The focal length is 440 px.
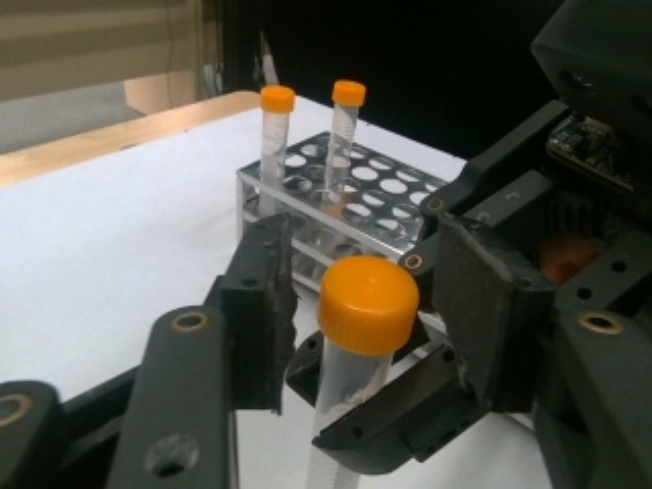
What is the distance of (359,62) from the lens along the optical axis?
126.6 cm

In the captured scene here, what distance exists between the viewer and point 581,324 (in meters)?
0.064

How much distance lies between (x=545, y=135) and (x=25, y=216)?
371 millimetres

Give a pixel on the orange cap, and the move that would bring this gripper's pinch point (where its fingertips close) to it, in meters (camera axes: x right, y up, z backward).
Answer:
(367, 304), offset (0.000, -0.005, 0.024)

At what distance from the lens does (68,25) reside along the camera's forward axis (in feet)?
4.500

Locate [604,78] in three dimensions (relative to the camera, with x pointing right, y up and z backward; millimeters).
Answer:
(58, 35, -93)

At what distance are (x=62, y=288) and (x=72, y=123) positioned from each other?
2056 millimetres

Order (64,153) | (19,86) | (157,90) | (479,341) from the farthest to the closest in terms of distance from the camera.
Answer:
(157,90), (19,86), (64,153), (479,341)

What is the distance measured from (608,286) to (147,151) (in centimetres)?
44.7

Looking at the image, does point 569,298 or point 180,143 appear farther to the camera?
point 180,143

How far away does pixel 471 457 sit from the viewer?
0.234 metres

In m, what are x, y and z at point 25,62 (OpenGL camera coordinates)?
(-0.924, 0.561, -1.335)

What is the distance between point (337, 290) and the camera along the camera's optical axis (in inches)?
3.67

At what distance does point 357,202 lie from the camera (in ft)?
0.911

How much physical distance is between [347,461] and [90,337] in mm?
216

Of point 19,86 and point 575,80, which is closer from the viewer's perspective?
point 575,80

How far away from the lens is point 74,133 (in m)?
1.927

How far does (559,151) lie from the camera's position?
119 millimetres
